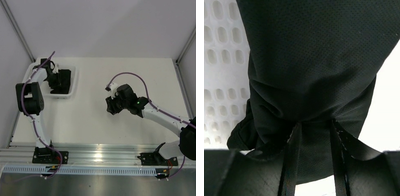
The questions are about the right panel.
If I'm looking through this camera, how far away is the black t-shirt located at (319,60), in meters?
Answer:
The camera is 0.098 meters from the black t-shirt located at (319,60).
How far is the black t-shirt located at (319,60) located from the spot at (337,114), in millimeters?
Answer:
About 52 millimeters, straight-line.
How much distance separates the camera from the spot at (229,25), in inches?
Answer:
Depth: 4.8 inches.
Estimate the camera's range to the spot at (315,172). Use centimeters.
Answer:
I'd say 15.8 centimeters.
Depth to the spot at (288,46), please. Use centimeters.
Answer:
Around 9.2 centimeters.
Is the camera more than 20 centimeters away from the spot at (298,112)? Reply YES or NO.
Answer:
NO
